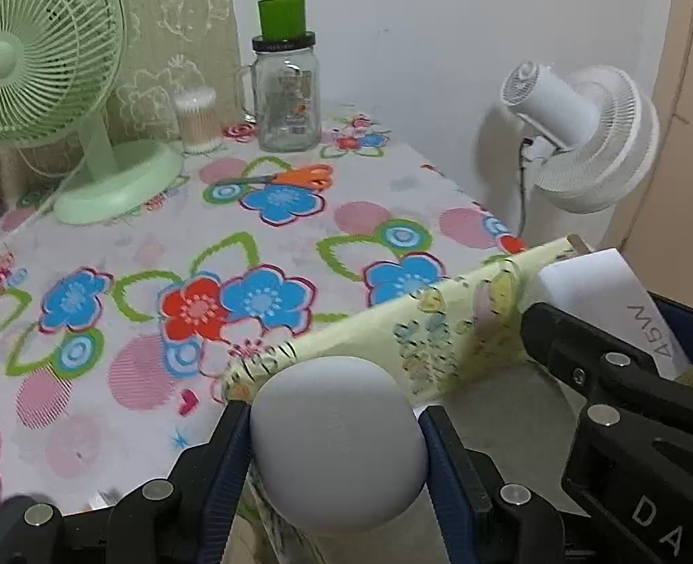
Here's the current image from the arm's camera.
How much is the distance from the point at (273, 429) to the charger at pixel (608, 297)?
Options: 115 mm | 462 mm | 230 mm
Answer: 115 mm
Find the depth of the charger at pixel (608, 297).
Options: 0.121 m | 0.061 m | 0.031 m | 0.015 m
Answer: 0.121 m
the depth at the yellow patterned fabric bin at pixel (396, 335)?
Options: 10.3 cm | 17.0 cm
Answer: 17.0 cm
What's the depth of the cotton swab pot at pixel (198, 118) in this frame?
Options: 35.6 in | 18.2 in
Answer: 18.2 in
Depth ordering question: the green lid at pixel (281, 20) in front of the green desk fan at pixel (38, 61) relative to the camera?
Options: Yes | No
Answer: No
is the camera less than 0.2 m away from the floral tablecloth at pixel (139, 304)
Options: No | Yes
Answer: No
